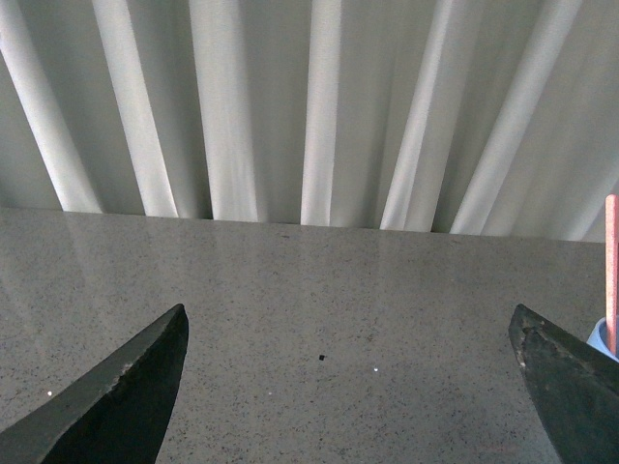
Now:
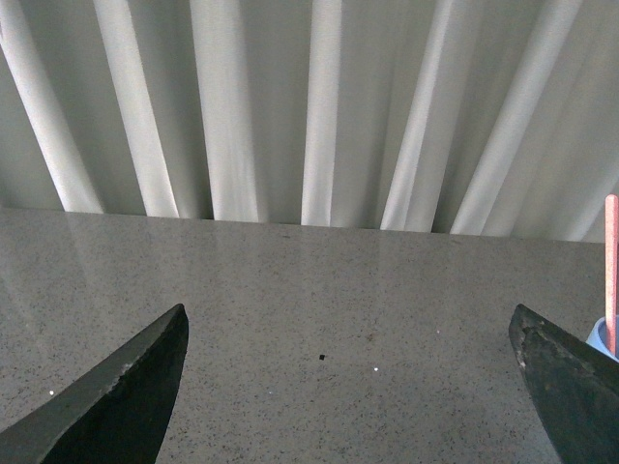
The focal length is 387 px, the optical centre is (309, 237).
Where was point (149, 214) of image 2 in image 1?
[148, 213]
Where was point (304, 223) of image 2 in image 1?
[303, 223]
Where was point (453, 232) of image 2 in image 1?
[452, 232]
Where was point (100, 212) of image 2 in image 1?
[98, 212]
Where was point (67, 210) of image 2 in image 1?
[65, 210]
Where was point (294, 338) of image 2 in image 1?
[294, 339]
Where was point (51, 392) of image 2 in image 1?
[49, 393]
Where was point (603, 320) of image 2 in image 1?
[603, 320]
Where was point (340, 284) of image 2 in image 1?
[340, 284]
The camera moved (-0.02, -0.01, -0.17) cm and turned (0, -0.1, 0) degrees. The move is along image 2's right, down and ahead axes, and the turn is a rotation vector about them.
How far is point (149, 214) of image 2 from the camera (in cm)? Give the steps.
Match in image 1: (148, 213)
Lens distortion: small
Without the rotation = (148, 213) rotated by (0, 0.1, 0) degrees = (149, 213)
Parallax in y = 213 - 214 = -1 px, too small to triangulate
Depth by eye: about 69.1 cm
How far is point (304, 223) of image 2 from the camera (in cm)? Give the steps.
Match in image 1: (303, 223)
Lens distortion: small
Without the rotation = (303, 223) rotated by (0, 0.1, 0) degrees = (304, 223)
Parallax in x = 304 - 304 = 0 px, too small to triangulate
Depth by eye: about 67.6 cm
